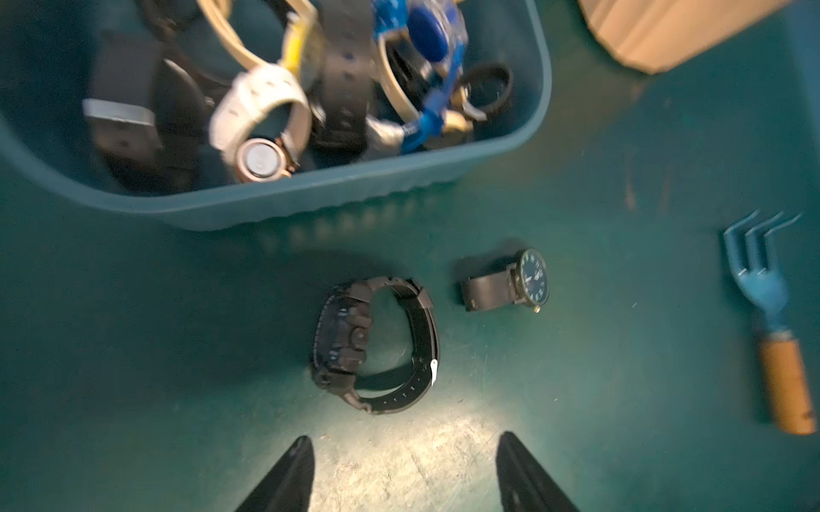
What vertical correction in the tool frame aligns the tool tip with the white watch at column 266, row 88?
Answer:
3.8 inches up.
What is the remaining forward travel for the fingers to reach the white watch at column 266, row 88?
Answer:
3.0 inches.
Could you work out how far sideways the hand must move to line up with the white watch at column 266, row 88?
Answer:
2.3 inches to the left.
